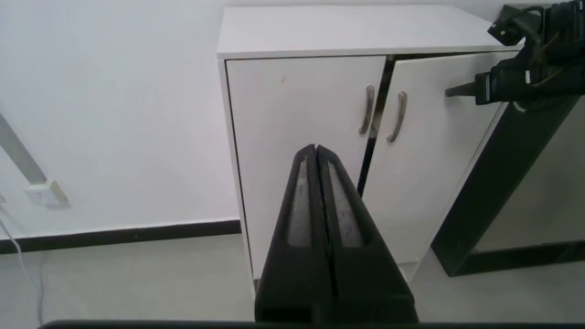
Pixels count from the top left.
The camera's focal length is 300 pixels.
closer to camera: the point at (x=508, y=254) or the point at (x=68, y=97)?
Answer: the point at (x=68, y=97)
